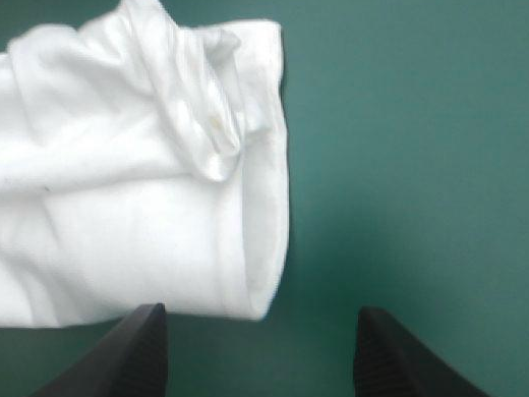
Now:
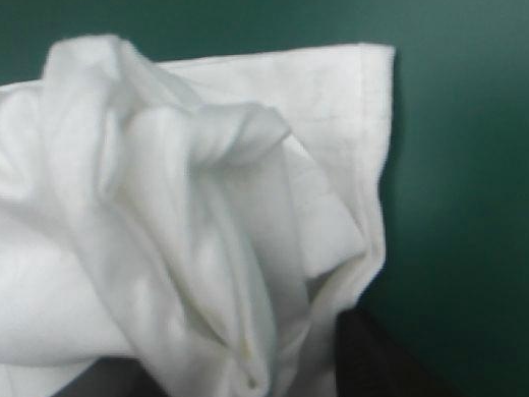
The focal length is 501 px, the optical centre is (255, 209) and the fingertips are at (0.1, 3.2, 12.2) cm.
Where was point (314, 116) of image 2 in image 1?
[243, 55]
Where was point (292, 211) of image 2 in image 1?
[239, 93]
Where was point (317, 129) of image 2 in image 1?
[245, 63]
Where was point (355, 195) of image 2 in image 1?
[267, 95]
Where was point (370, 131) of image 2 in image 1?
[273, 61]
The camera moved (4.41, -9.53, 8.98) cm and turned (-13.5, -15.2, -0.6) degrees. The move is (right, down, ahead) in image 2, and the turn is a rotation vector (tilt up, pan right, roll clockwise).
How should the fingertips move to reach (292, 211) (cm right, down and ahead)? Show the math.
Same point in image 1: (239, 93)
Lens distortion: small
With the camera's turn undone = (239, 93) rotated by (13.5, 15.2, 0.6) degrees = (382, -47)
Parallax in y = -47 - 211 = -258 px
Pixels from centre = -47 - 209 = -256 px
Depth = (focal length * move down - pixels from centre * move ahead) / parallax = (501 * (-9.53) - (-256) * 8.98) / (-258) = (-4774.53 - (-2298.88)) / (-258) = -2475.65 / (-258) = 9.6 cm
Right of the camera = (x - centre x) * depth / focal length = (292 - 255) * 9.6 / 501 = 0.7 cm
Down from the camera = (y - centre y) * depth / focal length = (211 - 209) * 9.6 / 501 = 0.0 cm
From the fingertips = (right, down, depth) - fingertips = (0.7, 0.0, 9.6) - (0.1, 3.2, 12.2) = (0.6, -3.2, -2.6) cm
Between the fingers? no
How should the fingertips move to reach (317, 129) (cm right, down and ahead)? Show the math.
Same point in image 1: (245, 63)
Lens distortion: small
With the camera's turn undone = (245, 63) rotated by (13.5, 15.2, 0.6) degrees = (390, -85)
Parallax in y = -85 - 129 = -214 px
Pixels from centre = -85 - 209 = -294 px
Depth = (focal length * move down - pixels from centre * move ahead) / parallax = (501 * (-9.53) - (-294) * 8.98) / (-214) = (-4774.53 - (-2640.12)) / (-214) = -2134.41 / (-214) = 10.0 cm
Right of the camera = (x - centre x) * depth / focal length = (317 - 255) * 10.0 / 501 = 1.2 cm
Down from the camera = (y - centre y) * depth / focal length = (129 - 209) * 10.0 / 501 = -1.6 cm
From the fingertips = (right, down, depth) - fingertips = (1.2, -1.6, 10.0) - (0.1, 3.2, 12.2) = (1.1, -4.8, -2.2) cm
Between the fingers? no
